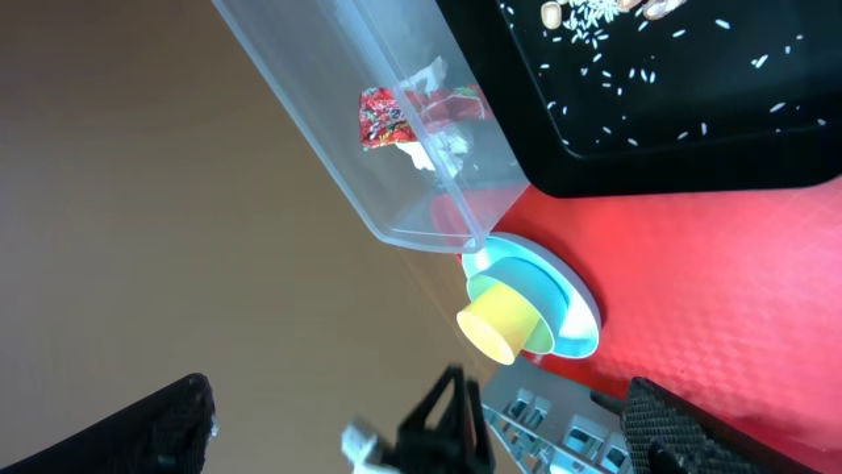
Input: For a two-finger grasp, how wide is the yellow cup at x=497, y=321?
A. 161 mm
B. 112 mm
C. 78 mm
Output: C
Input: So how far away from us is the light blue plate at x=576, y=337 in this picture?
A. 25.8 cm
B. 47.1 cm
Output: B
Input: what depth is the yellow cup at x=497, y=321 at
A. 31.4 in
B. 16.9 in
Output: B
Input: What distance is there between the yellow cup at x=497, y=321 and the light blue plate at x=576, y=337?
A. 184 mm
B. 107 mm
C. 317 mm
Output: B
